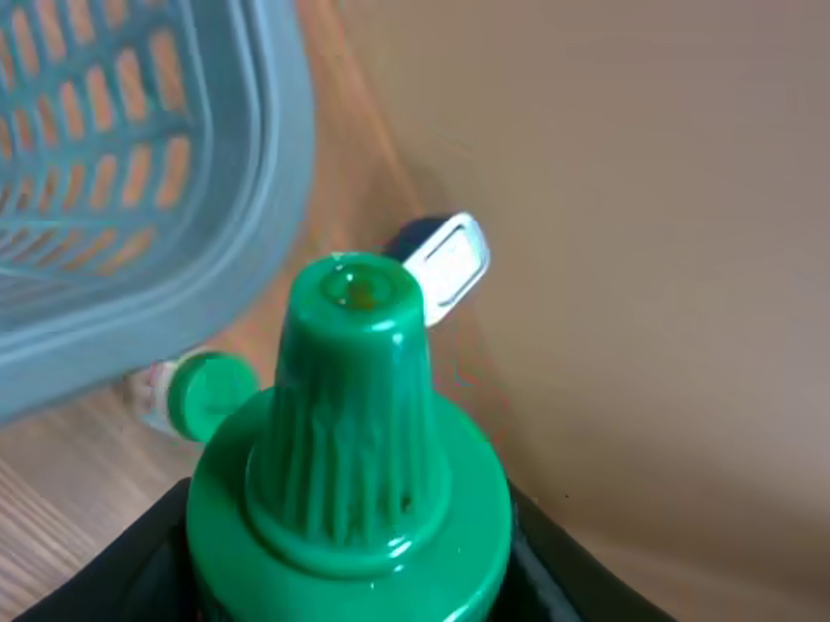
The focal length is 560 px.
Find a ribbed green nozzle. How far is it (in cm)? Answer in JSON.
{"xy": [350, 463], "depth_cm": 6.7}
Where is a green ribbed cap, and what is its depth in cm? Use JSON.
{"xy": [350, 510], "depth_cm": 6.8}
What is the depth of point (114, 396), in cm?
42.6
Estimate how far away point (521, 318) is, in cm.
75.8
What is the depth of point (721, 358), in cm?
62.8
